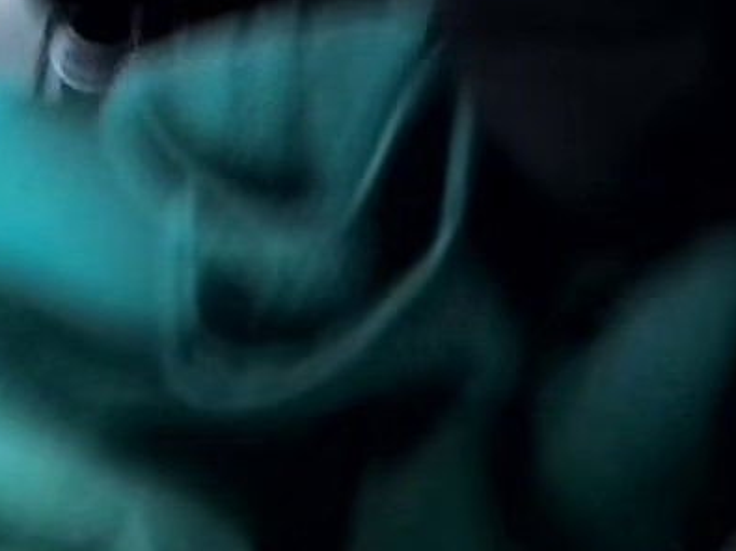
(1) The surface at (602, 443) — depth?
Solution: The estimated depth of the surface at (602, 443) from the camera is 6.5 centimetres.
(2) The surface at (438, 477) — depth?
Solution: The estimated depth of the surface at (438, 477) from the camera is 6.4 centimetres.
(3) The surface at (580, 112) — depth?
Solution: The estimated depth of the surface at (580, 112) from the camera is 7.8 centimetres.
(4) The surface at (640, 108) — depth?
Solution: The estimated depth of the surface at (640, 108) from the camera is 7.2 centimetres.
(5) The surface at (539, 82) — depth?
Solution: The estimated depth of the surface at (539, 82) from the camera is 7.2 centimetres.
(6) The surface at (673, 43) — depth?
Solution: The estimated depth of the surface at (673, 43) from the camera is 6.9 centimetres.
